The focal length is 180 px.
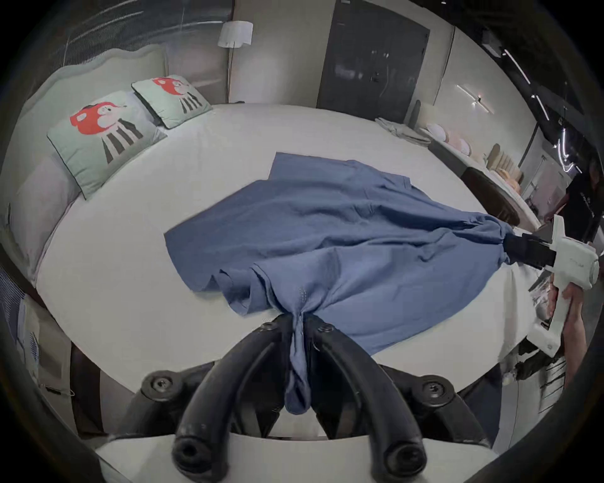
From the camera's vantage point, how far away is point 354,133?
2.250ft

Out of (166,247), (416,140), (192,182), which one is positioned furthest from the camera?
(416,140)

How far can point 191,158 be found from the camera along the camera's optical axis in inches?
15.24

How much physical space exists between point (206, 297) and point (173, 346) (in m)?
0.075

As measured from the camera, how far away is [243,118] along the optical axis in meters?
0.674

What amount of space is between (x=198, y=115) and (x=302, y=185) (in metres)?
0.935

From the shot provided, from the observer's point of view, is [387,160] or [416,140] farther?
[416,140]

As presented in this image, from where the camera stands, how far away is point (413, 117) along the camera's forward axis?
203.8 cm

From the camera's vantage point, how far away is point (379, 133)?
0.806 metres

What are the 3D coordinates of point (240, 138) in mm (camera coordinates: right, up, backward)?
(-197, 326, -487)

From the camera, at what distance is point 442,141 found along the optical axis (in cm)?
174.2

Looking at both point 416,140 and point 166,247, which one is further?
point 416,140

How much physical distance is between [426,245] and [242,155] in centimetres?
45.5

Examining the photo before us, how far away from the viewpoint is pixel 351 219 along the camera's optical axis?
0.286 metres

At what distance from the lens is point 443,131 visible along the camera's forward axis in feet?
5.754

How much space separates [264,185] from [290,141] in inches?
10.80

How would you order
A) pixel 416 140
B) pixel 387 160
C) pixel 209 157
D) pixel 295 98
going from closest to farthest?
pixel 209 157 < pixel 387 160 < pixel 416 140 < pixel 295 98

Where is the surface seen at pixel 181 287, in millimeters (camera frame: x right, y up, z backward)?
(-154, -59, -190)

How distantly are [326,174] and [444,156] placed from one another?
2229 mm

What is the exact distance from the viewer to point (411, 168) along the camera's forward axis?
541 millimetres

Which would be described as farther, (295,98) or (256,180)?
(295,98)

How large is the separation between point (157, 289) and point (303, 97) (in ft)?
9.446

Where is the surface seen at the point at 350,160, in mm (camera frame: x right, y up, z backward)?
(132, 222, -448)
